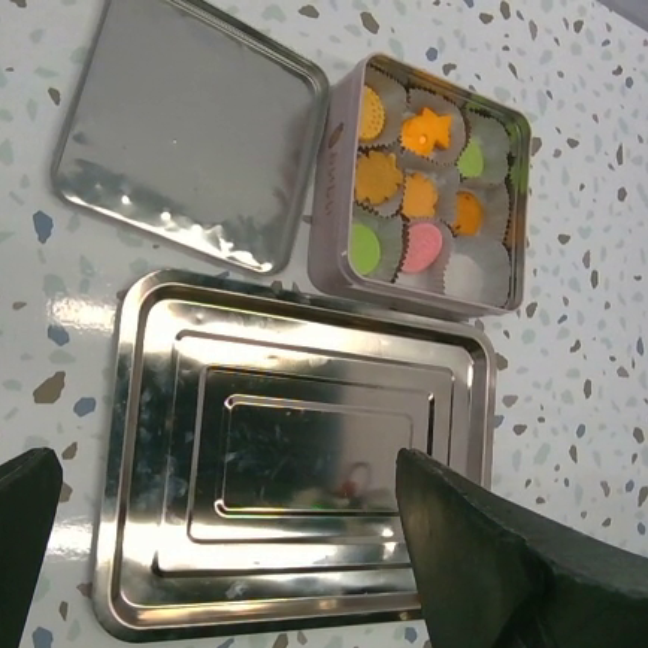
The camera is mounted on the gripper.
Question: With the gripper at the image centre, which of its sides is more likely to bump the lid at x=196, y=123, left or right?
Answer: left

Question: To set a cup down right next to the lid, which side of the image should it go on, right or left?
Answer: left

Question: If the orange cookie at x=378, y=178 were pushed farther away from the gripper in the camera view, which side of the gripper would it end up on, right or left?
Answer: right

